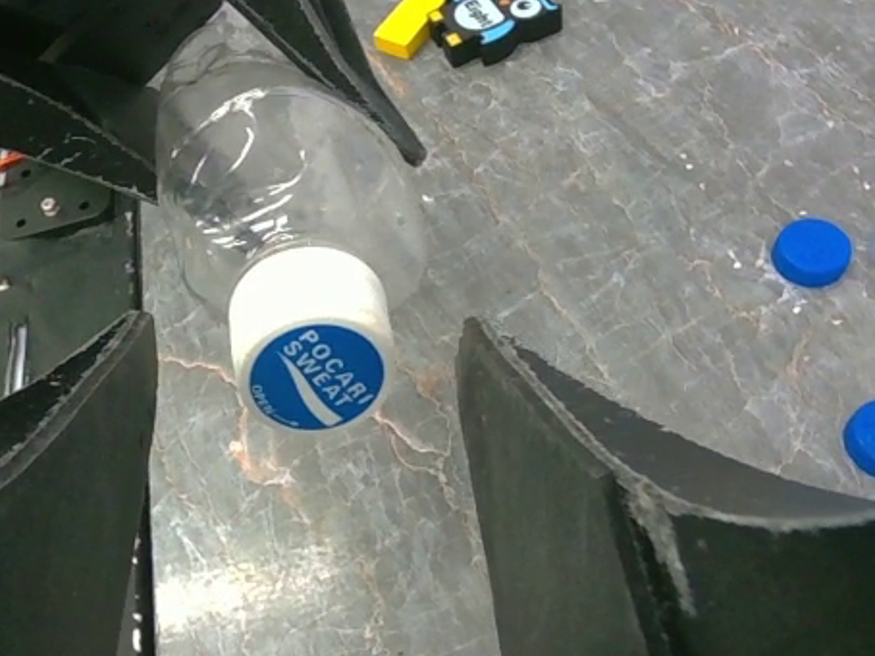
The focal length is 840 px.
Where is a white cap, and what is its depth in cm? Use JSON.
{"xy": [311, 336], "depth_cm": 14.3}
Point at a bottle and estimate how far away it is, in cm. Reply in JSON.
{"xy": [288, 195], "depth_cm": 17.1}
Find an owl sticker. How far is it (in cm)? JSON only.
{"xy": [498, 16], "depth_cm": 48.5}
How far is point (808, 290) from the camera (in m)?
0.36
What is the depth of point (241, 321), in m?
0.15
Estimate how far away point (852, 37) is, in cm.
43.9
